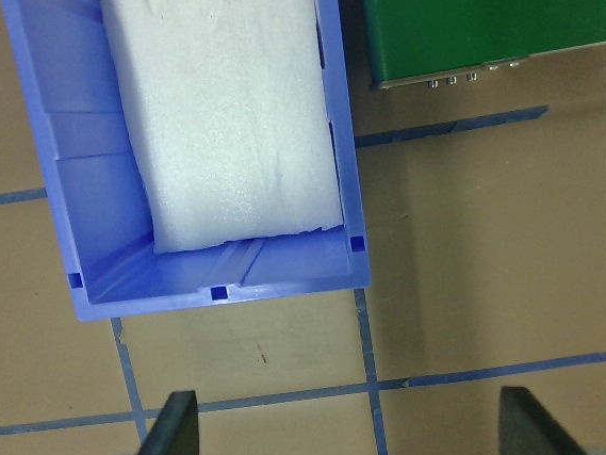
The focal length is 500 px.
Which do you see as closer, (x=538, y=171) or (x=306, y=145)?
(x=306, y=145)

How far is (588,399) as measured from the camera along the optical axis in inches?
19.58

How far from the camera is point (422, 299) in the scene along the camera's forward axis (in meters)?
0.48

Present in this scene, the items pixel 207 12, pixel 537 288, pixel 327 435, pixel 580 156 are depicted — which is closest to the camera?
pixel 207 12

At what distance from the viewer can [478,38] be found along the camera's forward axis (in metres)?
0.35

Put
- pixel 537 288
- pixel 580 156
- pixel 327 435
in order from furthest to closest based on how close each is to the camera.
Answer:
pixel 327 435
pixel 537 288
pixel 580 156

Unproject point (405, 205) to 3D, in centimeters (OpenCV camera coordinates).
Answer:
(9.5, -2.1, 45.8)

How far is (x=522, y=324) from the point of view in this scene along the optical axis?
0.48 metres

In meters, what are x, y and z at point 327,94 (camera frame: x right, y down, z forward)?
(0.015, -0.082, 0.304)

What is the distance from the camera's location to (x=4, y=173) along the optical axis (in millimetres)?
472

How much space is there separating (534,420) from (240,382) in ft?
1.41

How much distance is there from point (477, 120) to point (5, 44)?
425mm

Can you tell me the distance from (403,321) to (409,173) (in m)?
0.15

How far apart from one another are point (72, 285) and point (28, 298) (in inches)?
7.97

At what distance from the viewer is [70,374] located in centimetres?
52.0

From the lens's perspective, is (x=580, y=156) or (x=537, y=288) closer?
(x=580, y=156)

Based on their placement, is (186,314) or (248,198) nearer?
(248,198)

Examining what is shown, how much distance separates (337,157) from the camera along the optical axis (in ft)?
1.03

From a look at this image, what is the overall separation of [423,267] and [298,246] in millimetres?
136

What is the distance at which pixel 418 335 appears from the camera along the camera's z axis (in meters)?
0.49

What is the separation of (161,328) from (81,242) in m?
0.18

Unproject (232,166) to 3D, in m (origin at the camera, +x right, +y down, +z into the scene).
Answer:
(-0.060, -0.052, 0.424)

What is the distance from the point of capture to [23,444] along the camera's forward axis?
1.786ft
